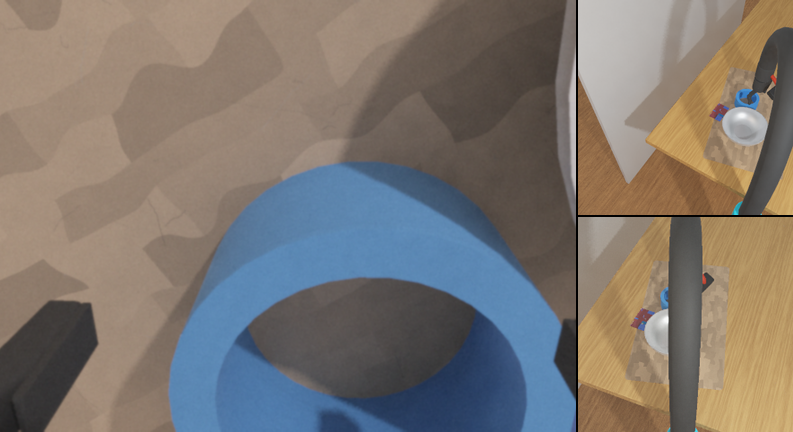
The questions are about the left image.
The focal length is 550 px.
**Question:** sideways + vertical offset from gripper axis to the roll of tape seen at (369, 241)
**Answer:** right by 0.010 m; up by 0.010 m

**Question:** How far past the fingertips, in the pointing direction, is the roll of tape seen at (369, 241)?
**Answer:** 0.018 m

